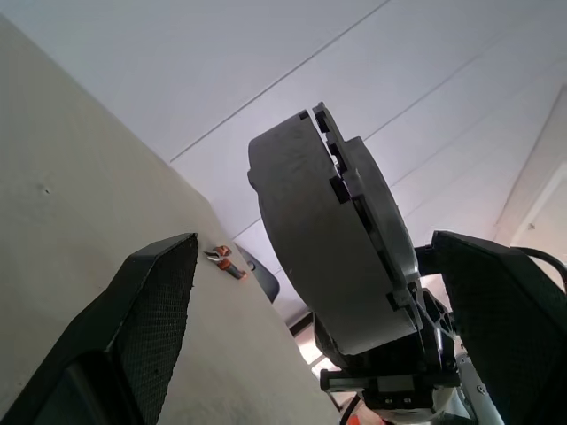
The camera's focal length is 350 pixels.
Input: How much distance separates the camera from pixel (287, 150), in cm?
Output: The depth is 10.2 cm.
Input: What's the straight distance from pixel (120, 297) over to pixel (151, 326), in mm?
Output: Looks like 10 mm.
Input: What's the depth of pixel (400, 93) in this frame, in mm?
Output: It's roughly 916 mm from the lens.
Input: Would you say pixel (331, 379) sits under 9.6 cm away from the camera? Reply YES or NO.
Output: NO
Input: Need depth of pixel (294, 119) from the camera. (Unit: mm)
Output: Approximately 108 mm.
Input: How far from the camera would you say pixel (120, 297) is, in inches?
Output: Approximately 2.5 in.
